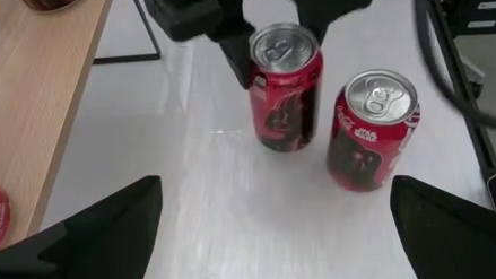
Operator: Are both of these false from the camera's view: 'the red Coca-Cola can at [375, 123] is right of the gripper' and 'the gripper is left of the red Coca-Cola can at [375, 123]'?
Robot: no
Operator: Which direction, right or left as seen by the camera, moves the red cola can at [287, 57] horizontally farther from the red Coca-Cola can at [375, 123]?
Robot: left
